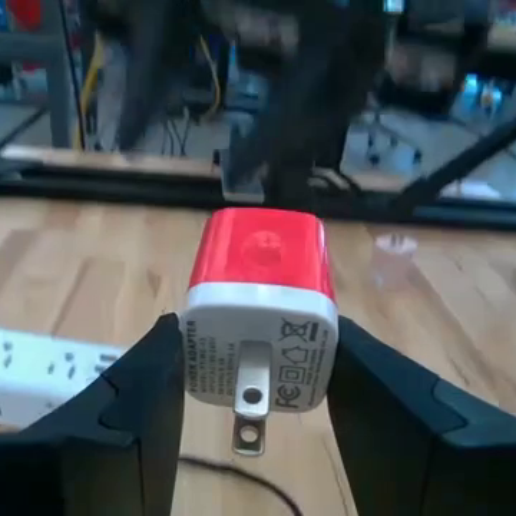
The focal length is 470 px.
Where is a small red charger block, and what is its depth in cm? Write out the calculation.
Position in the image: (261, 300)
Edge pixels: (188, 301), (338, 316)
Size in the image = √((338 - 188)² + (316 - 301)²) = 151 px
Actual size ≈ 2.9 cm
Distance from the camera = focal length × actual size / size in the image = 470 × 2.9 / 151 = 9.0 cm
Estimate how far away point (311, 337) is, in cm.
9.0
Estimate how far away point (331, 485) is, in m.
0.27
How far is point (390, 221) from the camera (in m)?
0.56
